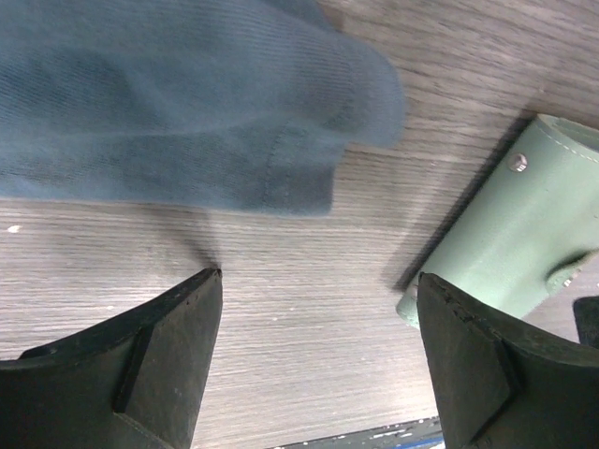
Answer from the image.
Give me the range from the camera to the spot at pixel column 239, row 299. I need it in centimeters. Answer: 16.9 cm
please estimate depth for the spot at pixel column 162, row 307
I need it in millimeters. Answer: 105 mm
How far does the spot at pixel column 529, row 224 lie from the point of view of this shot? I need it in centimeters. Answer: 14.0 cm
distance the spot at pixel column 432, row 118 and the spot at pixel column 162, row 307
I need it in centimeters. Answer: 9.8 cm
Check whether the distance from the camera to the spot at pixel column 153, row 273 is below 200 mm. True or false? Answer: True
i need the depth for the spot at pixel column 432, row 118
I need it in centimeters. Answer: 12.8 cm
